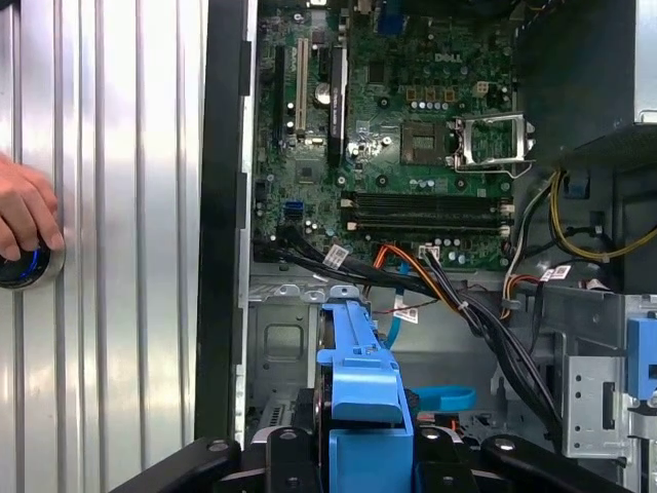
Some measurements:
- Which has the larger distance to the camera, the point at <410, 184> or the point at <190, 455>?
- Looks like the point at <410, 184>.
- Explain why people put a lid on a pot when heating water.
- A lid traps heat and steam, so the water boils sooner and uses less energy.
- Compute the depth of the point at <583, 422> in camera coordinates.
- It's 23.9 cm away.
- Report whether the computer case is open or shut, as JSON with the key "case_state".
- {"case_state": "open"}
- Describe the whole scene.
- A desktop computer case is seen from above with its green motherboard, bundled cables and metal frame exposed. A blue gripper reaches in from the bottom of the view. On the left, a person's hand holds a dark round object against a ridged metal surface.
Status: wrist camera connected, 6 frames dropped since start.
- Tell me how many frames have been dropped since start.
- 6 frames have been dropped since start.
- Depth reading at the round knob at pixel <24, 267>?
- Around 36.0 cm.
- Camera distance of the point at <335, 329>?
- Somewhere near 17.3 cm.
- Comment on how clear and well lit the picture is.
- The picture is fairly sharp and well lit, with bright reflections on the ridged metal surface at the left.
